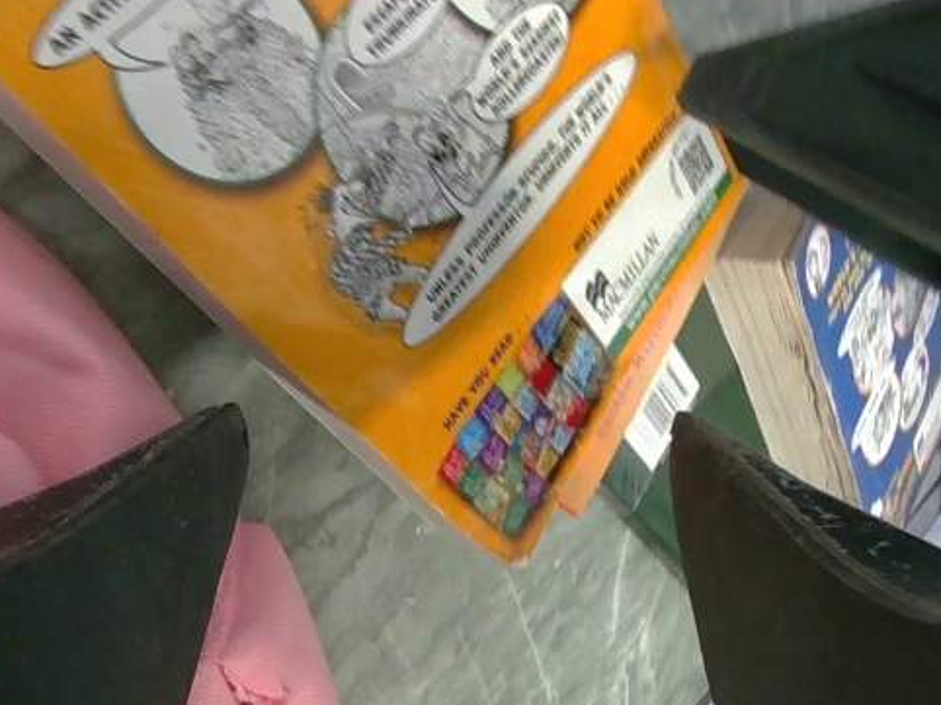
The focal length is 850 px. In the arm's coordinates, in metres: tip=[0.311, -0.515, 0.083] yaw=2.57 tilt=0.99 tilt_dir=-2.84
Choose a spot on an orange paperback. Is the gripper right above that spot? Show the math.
Orange paperback: pixel (327, 55)
Spot straight below the gripper: (389, 406)
Error right in the picture ~ -0.009 m
Error up in the picture ~ 0.064 m
Picture right, in the arm's axes = (cos(yaw), sin(yaw)) = (cos(2.57), sin(2.57)) = (-0.841, 0.541)
Picture up, in the arm's axes = (-sin(yaw), cos(yaw)) = (-0.541, -0.841)
Move = error right * picture right + error up * picture up = -0.009 * (-0.841, 0.541) + 0.064 * (-0.541, -0.841) = (-0.027, -0.059) m
Target = tip + move = (0.311, -0.515) + (-0.027, -0.059) = (0.284, -0.574) m
Length of the move = sqrt((-0.027)**2 + (-0.059)**2) = 0.065 m
Lined up (within 0.02 m)? 0.065 >= 0.02, so no
